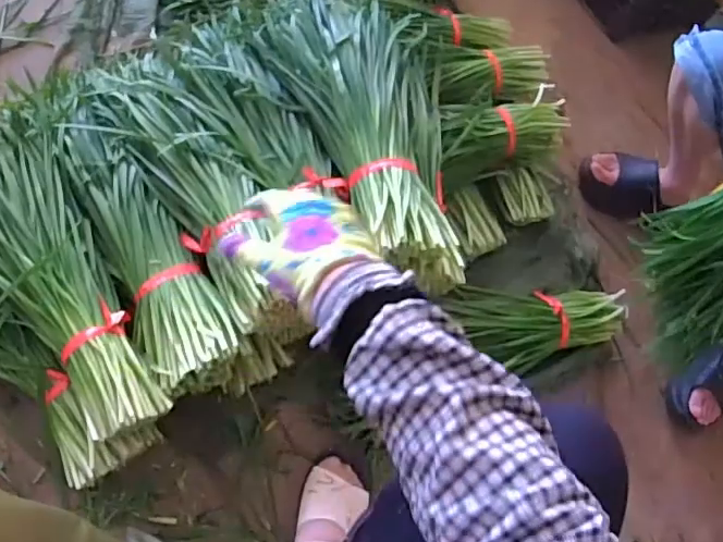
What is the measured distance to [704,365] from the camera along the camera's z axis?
110.2 cm

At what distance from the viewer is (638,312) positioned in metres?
1.151

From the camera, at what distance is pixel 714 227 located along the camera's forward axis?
0.731 metres

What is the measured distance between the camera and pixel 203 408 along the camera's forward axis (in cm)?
93.4

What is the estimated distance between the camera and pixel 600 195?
1.252 m

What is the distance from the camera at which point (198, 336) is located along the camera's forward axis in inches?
28.12

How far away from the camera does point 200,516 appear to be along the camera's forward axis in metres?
0.779

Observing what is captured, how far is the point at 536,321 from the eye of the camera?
989 mm
